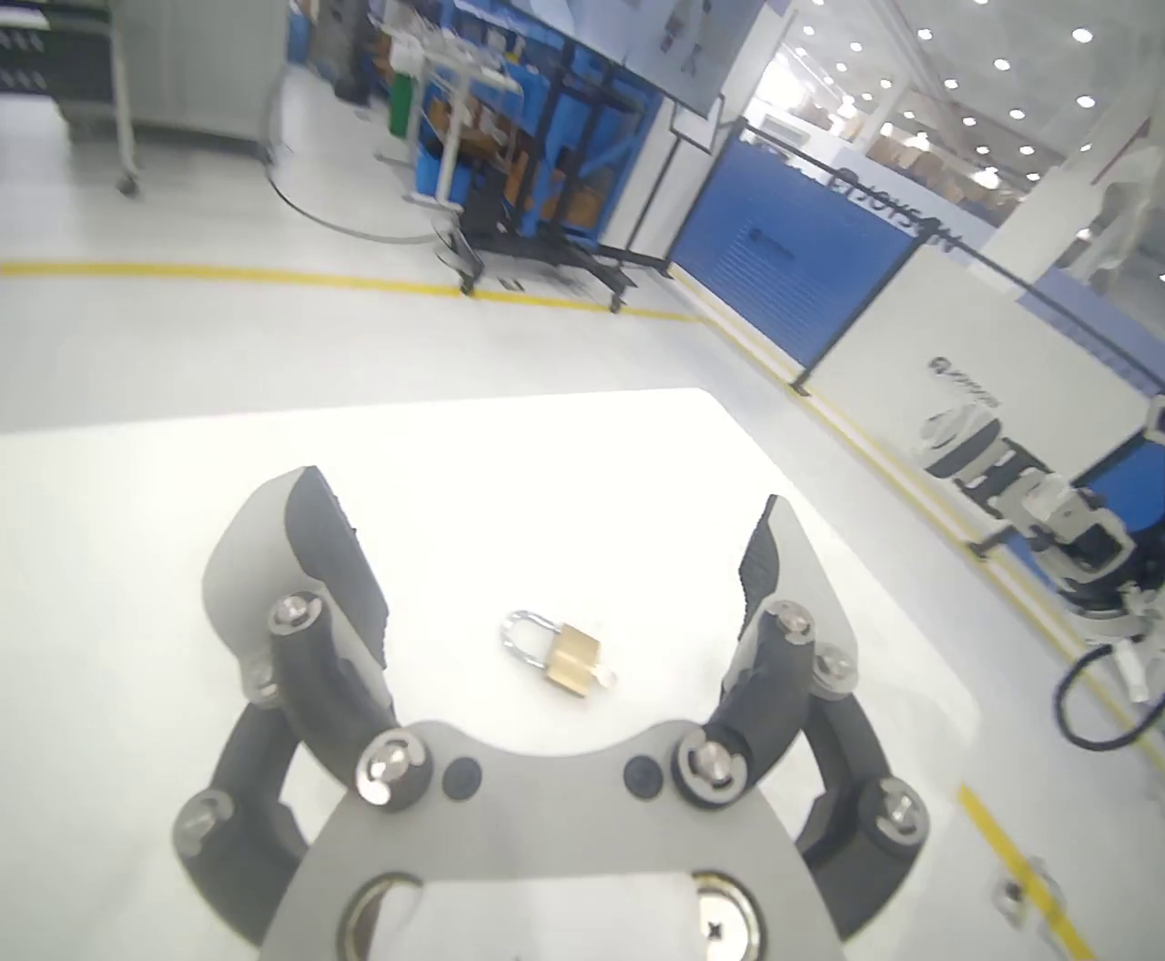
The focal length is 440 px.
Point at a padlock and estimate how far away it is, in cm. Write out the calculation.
Pixel: (572, 665)
Edges: (502, 622), (614, 682)
Span in the image = √((614 − 502)² + (682 − 622)²) = 127 px
Actual span ≈ 9.8 cm
Depth = focal length × actual span ÷ span in the image = 440 × 9.8 ÷ 127 = 34.0 cm
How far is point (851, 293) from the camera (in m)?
2.58
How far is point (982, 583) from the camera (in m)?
2.25
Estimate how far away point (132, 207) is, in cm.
162.5
